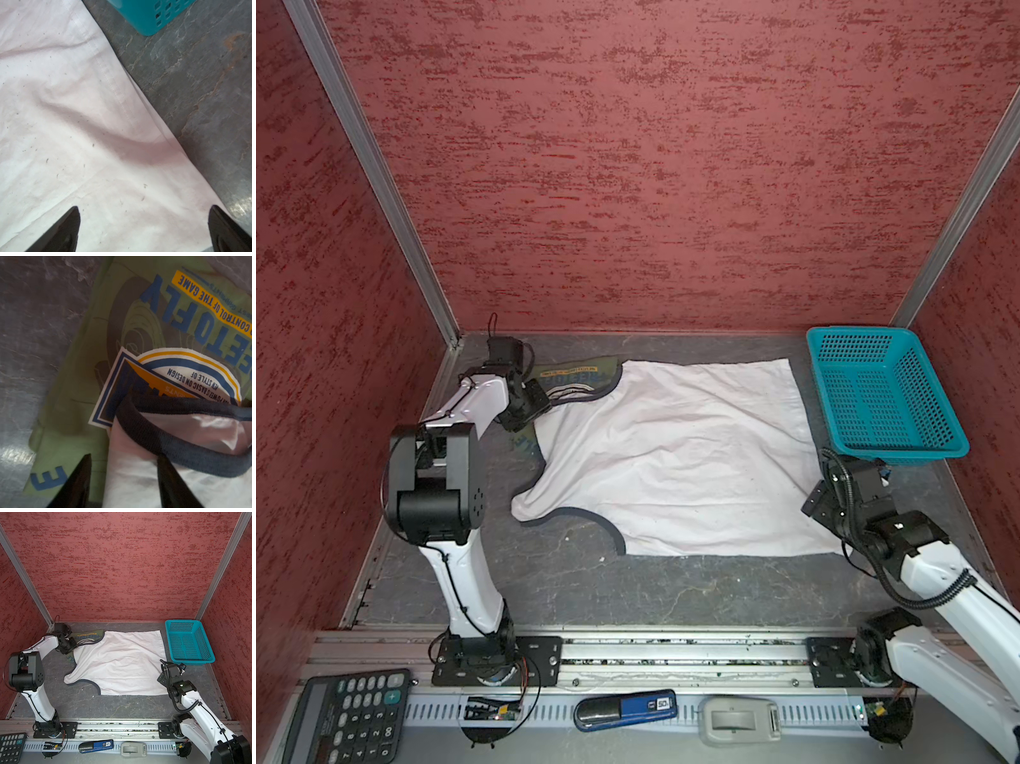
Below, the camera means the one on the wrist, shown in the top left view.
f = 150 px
| the turquoise basket at pixel (146, 16) fingertip range | 0.15 m. |
